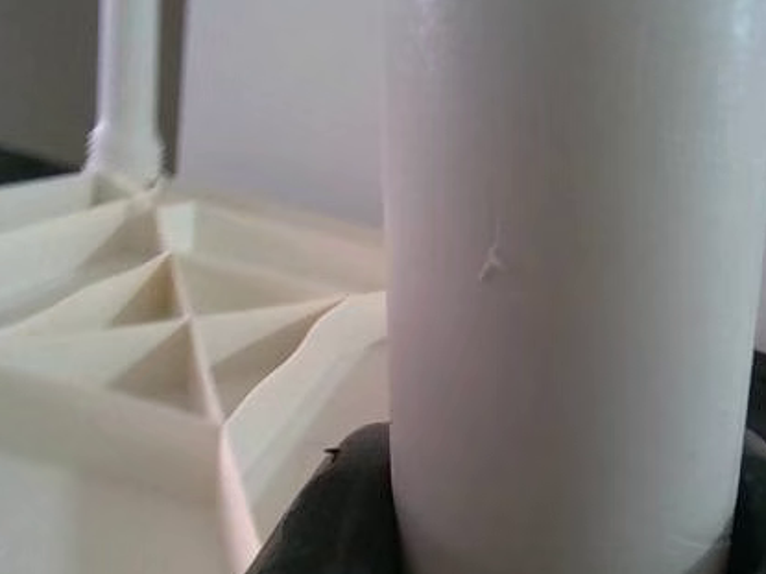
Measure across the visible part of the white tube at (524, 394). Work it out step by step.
Physical span ≈ 3.2 cm
Opposite edges: (392, 394), (746, 394)
Span in the image = 746 - 392 = 354 px
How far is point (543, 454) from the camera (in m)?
0.061
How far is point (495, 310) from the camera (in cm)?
6.0
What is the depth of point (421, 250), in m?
0.064
